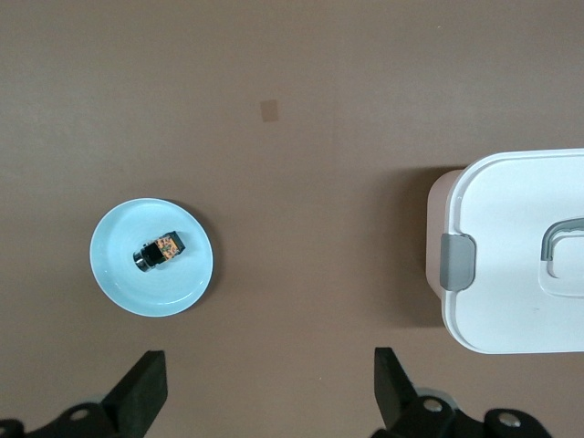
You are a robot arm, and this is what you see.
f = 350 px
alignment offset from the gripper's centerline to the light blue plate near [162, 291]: left: 7.9 inches / down: 3.2 inches
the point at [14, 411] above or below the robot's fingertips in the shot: below
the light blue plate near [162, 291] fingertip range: 17.5 inches
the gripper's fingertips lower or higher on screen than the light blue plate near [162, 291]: lower
